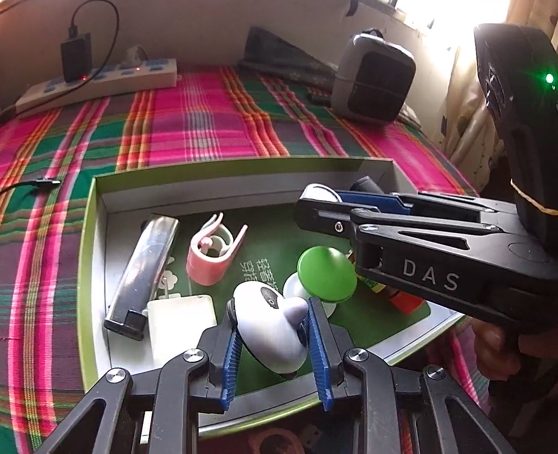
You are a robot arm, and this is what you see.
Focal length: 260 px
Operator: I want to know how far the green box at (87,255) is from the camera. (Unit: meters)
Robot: 0.106 m
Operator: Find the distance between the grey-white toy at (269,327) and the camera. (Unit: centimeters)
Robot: 9.6 cm
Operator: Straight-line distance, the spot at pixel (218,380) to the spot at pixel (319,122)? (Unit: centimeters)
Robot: 31.6 cm
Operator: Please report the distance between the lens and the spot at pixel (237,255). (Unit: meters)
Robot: 0.160 m
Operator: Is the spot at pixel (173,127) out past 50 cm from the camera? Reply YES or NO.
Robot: NO
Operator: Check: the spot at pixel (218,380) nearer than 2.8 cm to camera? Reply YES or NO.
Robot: NO
